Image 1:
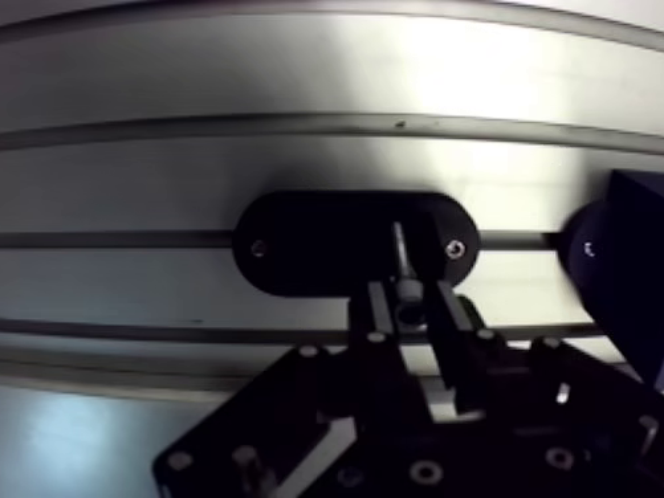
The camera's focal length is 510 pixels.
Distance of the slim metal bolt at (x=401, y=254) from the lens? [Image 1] It's about 191 mm away.
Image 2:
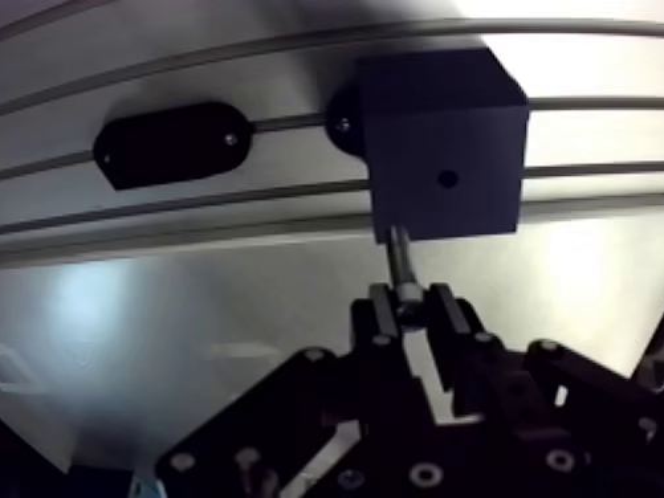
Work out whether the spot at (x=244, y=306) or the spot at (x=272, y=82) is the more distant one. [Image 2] The spot at (x=244, y=306), I'd say.
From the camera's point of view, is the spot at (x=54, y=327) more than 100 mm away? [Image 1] Yes
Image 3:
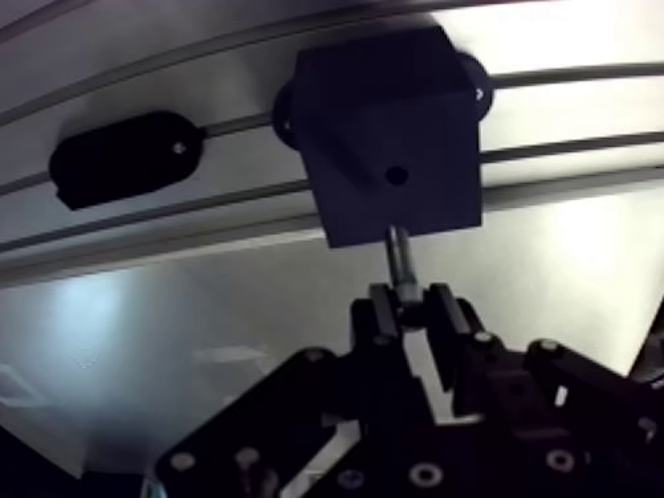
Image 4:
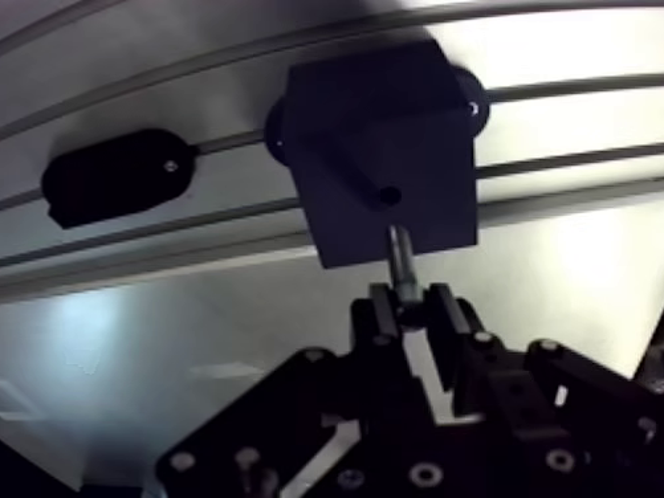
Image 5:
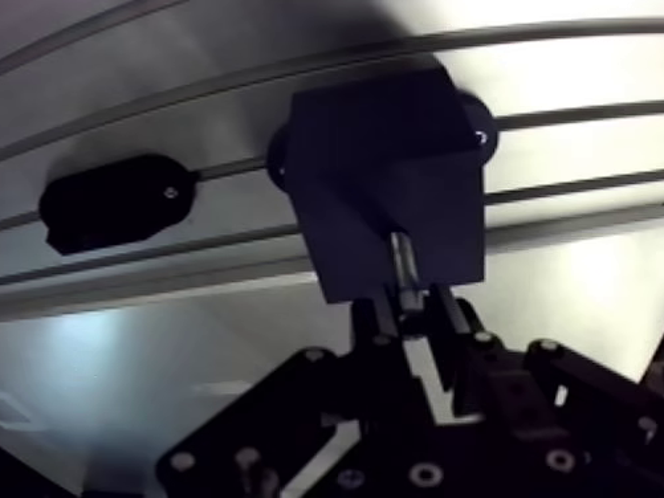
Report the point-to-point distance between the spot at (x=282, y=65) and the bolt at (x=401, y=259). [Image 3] It's about 126 mm.
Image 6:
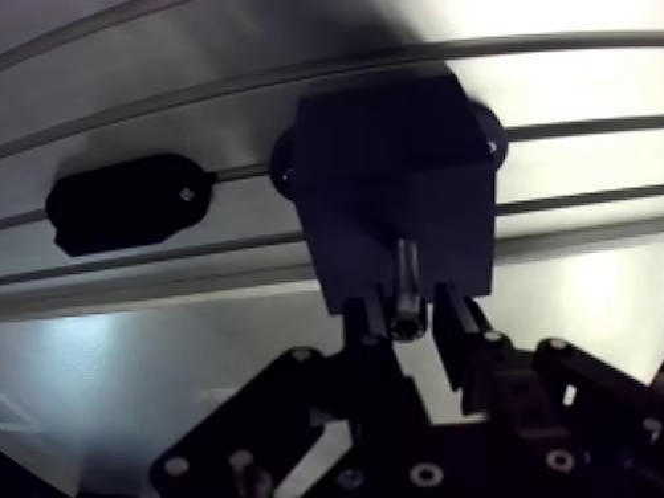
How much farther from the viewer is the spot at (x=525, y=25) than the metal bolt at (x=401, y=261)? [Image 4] The gap is 34 mm.
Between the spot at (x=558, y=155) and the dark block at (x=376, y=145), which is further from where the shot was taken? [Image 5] That's the spot at (x=558, y=155).
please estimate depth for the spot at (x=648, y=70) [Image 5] Roughly 218 mm.
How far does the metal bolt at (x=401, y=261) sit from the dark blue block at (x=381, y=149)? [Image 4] They're about 45 mm apart.
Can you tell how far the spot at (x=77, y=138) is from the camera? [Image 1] Close to 202 mm.
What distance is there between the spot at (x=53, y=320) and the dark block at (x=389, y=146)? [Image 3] approx 340 mm
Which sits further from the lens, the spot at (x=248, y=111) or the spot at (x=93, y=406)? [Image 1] The spot at (x=93, y=406).
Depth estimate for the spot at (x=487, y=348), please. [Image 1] 131 mm from the camera.
